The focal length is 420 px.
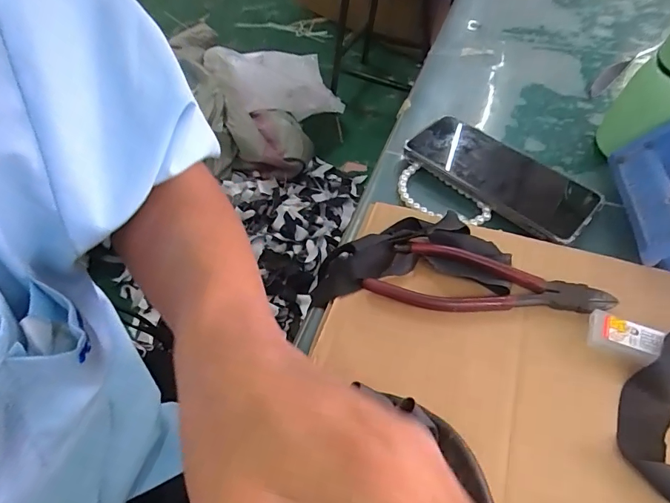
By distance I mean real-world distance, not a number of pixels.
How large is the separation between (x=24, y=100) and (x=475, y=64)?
47.2cm

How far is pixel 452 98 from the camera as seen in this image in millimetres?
454

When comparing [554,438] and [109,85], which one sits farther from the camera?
[554,438]

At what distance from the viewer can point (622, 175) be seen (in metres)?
0.353

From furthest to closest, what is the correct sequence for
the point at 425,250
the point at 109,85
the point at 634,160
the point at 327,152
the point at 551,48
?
1. the point at 327,152
2. the point at 551,48
3. the point at 634,160
4. the point at 425,250
5. the point at 109,85

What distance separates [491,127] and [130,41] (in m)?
0.355

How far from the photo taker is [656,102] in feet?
1.195

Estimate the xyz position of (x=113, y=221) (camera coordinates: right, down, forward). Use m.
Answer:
(-0.115, -0.016, 0.219)

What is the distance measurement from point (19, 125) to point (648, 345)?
14.04 inches

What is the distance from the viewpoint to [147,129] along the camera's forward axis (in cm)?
22.1

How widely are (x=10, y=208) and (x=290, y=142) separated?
1.191 m

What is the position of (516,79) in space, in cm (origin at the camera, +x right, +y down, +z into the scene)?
(21.9, -20.7, 50.7)

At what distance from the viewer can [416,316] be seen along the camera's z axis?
293mm

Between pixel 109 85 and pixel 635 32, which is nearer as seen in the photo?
pixel 109 85

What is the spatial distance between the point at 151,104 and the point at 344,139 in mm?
1432

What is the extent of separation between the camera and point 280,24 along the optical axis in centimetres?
228.6

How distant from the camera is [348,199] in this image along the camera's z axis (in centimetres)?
138.9

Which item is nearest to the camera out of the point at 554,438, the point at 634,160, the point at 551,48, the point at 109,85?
the point at 109,85

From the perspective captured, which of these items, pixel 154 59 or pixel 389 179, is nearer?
pixel 154 59

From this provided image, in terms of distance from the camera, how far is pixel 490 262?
30.9cm

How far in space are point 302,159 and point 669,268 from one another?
1172mm

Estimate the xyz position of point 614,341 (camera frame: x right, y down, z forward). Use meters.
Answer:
(0.179, 0.058, 0.270)

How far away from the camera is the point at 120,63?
20.9cm
